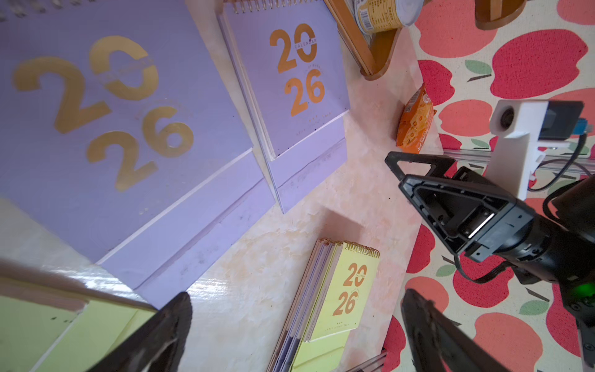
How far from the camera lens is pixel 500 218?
0.173 meters

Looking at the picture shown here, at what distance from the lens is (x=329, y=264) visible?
29.6 cm

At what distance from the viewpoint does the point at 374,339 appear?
0.619 metres

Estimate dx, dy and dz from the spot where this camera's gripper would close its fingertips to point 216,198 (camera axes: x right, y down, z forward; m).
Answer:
(-0.078, -0.035, 0.115)

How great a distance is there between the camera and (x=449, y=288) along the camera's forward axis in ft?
2.272

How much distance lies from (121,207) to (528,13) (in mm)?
655

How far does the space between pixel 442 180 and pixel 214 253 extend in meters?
0.234

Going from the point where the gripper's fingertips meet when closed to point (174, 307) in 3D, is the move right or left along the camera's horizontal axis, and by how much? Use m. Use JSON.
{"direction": "left", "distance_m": 0.047}

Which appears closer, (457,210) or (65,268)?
(65,268)

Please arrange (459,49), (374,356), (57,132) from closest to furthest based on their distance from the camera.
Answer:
(57,132) < (459,49) < (374,356)

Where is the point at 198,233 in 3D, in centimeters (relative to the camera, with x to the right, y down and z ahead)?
(-9.3, 4.8, 20.4)

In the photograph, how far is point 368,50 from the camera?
30.2 cm

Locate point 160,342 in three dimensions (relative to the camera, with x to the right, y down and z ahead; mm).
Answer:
(-47, 54, 74)

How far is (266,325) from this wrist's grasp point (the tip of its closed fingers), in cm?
24.8

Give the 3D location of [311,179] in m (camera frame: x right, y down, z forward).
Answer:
(0.026, -0.003, 0.302)

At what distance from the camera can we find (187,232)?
0.645 ft

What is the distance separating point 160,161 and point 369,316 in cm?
61.6

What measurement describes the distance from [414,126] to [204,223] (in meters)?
0.442

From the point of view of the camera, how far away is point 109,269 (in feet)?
0.529

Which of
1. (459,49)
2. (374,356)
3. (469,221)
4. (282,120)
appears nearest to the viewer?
(469,221)

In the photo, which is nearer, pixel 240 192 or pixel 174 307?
pixel 174 307

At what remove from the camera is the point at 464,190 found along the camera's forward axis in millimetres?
183

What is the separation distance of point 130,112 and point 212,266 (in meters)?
0.153

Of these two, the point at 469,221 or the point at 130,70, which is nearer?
the point at 130,70

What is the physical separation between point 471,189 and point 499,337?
722mm

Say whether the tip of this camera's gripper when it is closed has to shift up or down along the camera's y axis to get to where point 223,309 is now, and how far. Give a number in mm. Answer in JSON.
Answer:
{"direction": "down", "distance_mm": 88}

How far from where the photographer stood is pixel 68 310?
138mm
